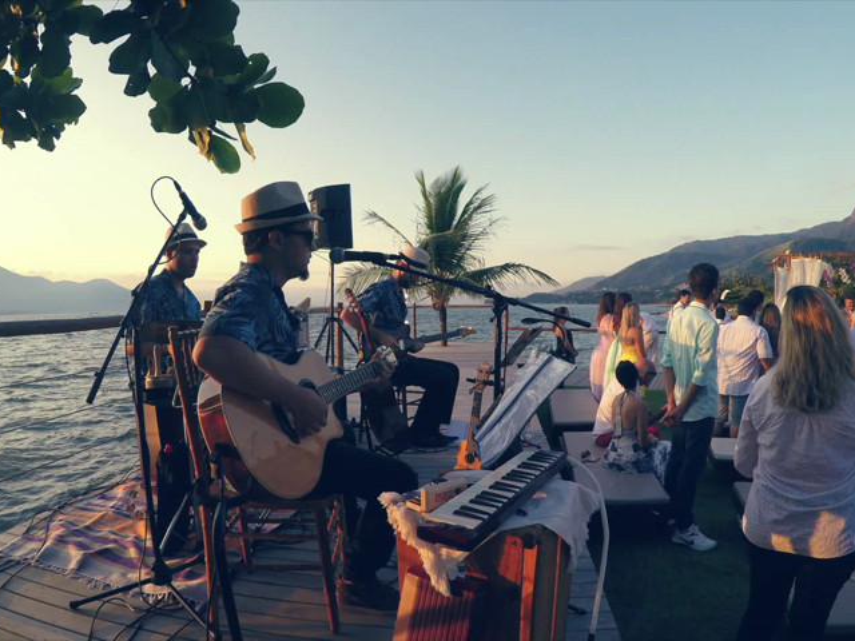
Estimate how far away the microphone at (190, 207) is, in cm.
309.0
